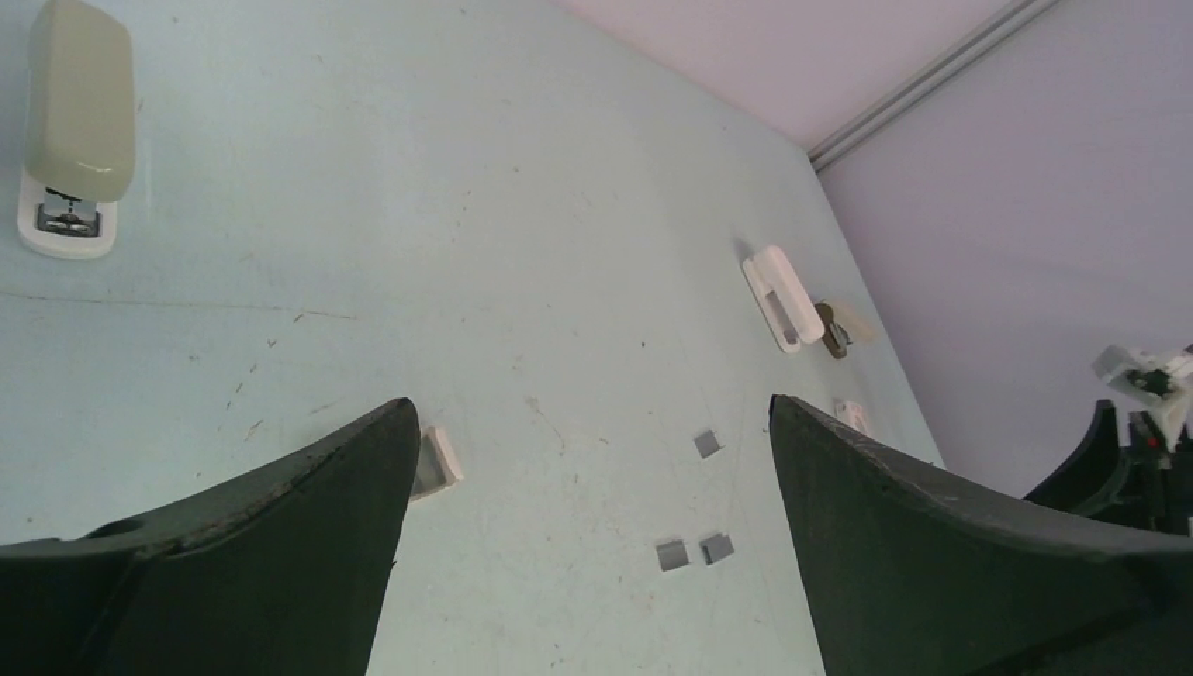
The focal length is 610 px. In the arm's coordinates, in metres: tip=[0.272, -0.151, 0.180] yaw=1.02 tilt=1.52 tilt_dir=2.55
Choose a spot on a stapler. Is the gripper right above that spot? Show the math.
Stapler: at (80, 147)
Where the gripper would land: (343, 564)
Gap right in the image ≈ -0.140 m
Gap up in the image ≈ 0.106 m
Image right, in the arm's axes = (cos(yaw), sin(yaw)) = (cos(1.02), sin(1.02)) = (0.523, 0.852)
Image up, in the arm's axes = (-sin(yaw), cos(yaw)) = (-0.852, 0.523)
Move = gap right · image right + gap up · image up = -0.140 · (0.523, 0.852) + 0.106 · (-0.852, 0.523) = (-0.164, -0.064) m
Goal = tip + move = (0.272, -0.151) + (-0.164, -0.064) = (0.108, -0.215) m
Length of the move = √((-0.164)² + (-0.064)²) = 0.176 m
Lined up (within 0.02 m)? 0.176 ≥ 0.02, so no
